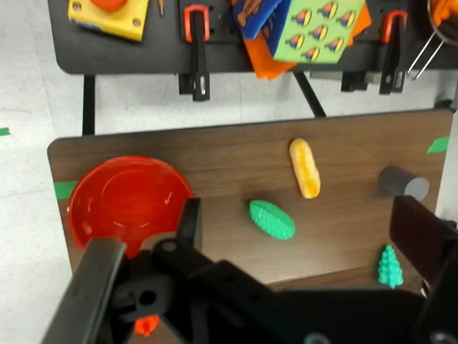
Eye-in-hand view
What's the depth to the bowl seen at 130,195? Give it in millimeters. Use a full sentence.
The bowl seen at 130,195 appears at a camera distance of 490 mm.
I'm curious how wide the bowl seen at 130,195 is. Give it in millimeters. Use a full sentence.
The bowl seen at 130,195 measures 153 mm across.
